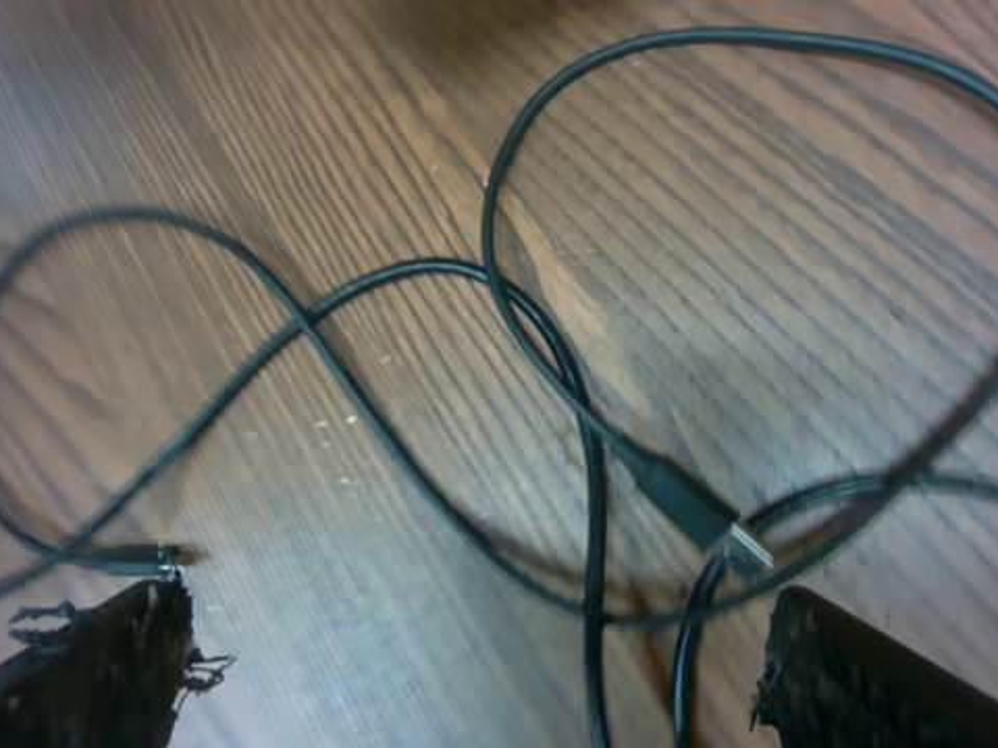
how far in front of the tool tip is the silvery-tipped plug at (710, 518), along the approach
A. 1.9 in
B. 3.0 in
C. 4.7 in
-> B
distance left right from fingers to the silvery-tipped plug at (710, 518)?
A. left by 2.4 in
B. right by 2.4 in
-> B
